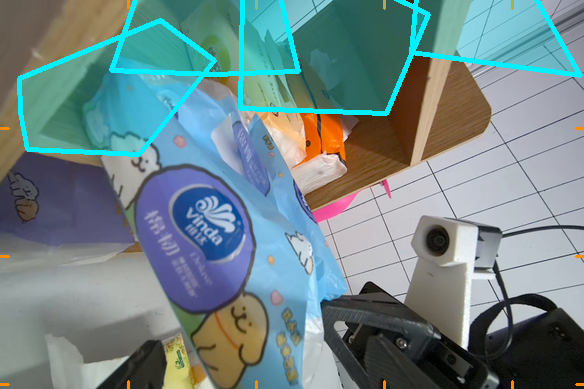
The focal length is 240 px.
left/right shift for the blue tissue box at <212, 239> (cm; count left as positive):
1.5
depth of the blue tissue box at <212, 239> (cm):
8.3
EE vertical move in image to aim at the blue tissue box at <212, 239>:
up
